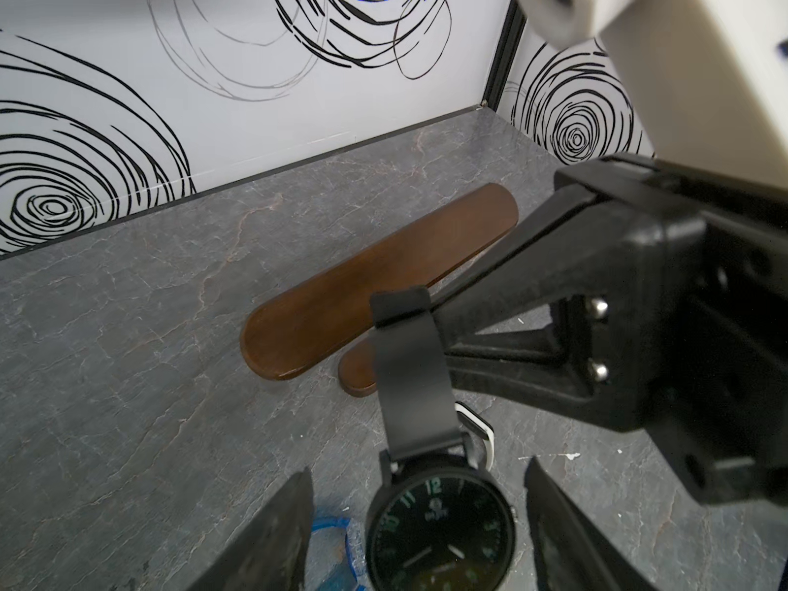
<question>Determine how far the end effector tips are from the watch at (440, 523).</question>
<answer>The watch at (440, 523) is 1.5 centimetres away.</answer>
